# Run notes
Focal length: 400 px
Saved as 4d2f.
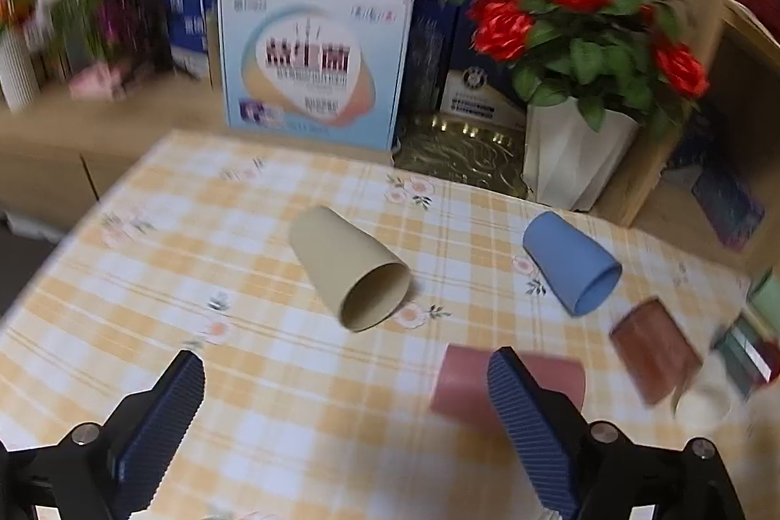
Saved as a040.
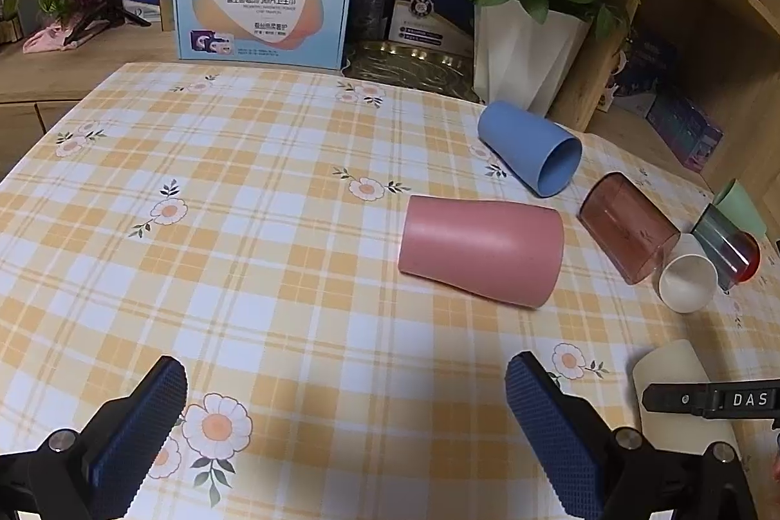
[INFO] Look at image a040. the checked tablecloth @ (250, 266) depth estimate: 27.5cm.
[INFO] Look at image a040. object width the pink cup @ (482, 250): 6.4cm.
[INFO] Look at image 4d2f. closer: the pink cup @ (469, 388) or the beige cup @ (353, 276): The pink cup.
